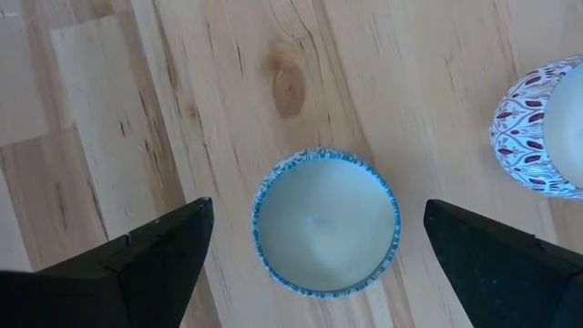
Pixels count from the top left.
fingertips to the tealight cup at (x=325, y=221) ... right by 4 mm / down by 9 mm / forward by 13 mm
